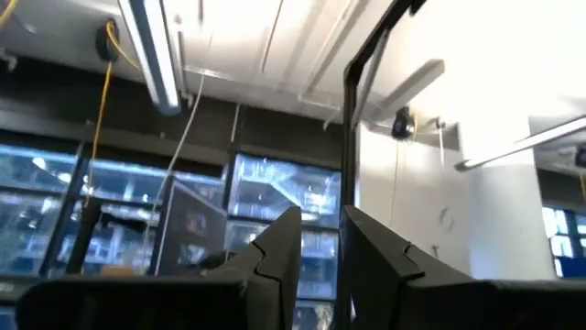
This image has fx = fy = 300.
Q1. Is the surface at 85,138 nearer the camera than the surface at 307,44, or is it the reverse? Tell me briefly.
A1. the surface at 307,44

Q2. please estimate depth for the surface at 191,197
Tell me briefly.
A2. Approximately 1.15 metres.

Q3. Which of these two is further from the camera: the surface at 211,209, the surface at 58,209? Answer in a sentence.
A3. It's the surface at 58,209.

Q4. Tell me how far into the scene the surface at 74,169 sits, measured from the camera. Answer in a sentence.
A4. It's 2.55 metres away.

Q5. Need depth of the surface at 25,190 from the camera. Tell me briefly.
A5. About 2.43 metres from the camera.

